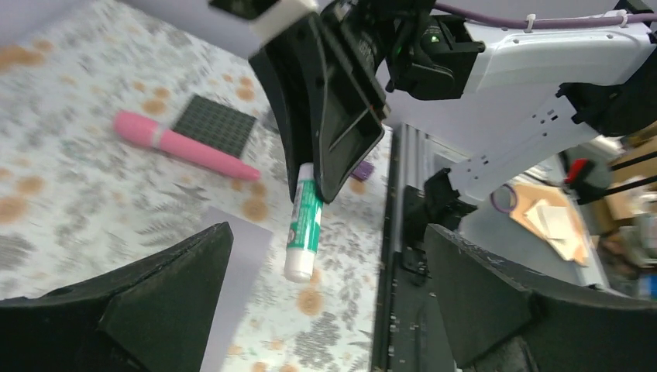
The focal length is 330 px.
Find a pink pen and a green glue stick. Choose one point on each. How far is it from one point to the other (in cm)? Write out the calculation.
Pink pen: pixel (140, 129), depth: about 51.0 cm
Green glue stick: pixel (307, 209), depth: about 21.2 cm
Difference across the image: about 29.7 cm
Depth difference = 51.0 - 21.2 = 29.8 cm
Straight-line distance = sqrt(difference across the image^2 + depth difference^2) = sqrt(29.7^2 + 29.8^2) = 42.1 cm
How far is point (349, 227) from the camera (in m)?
0.609
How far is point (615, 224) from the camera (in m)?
2.431
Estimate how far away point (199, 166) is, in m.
0.558
